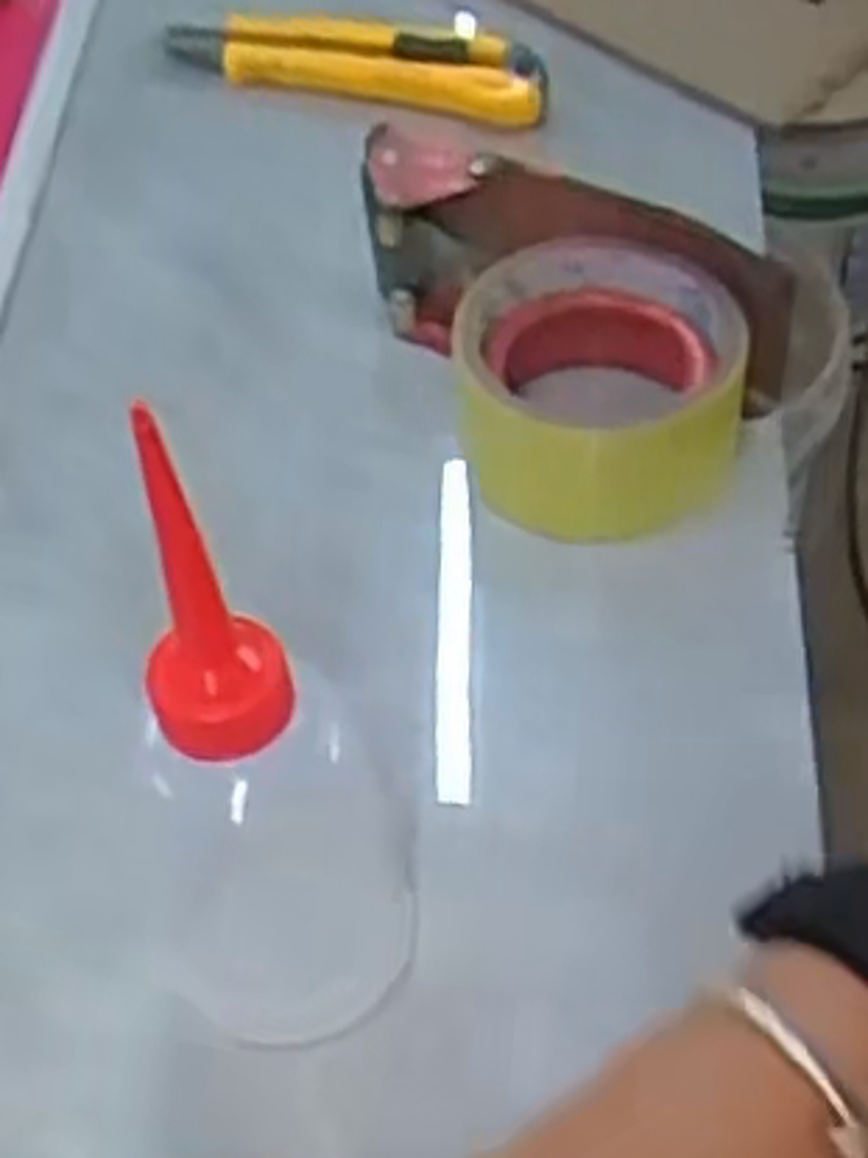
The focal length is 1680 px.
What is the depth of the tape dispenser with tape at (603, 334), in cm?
52.6
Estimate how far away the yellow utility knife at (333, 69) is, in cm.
64.8
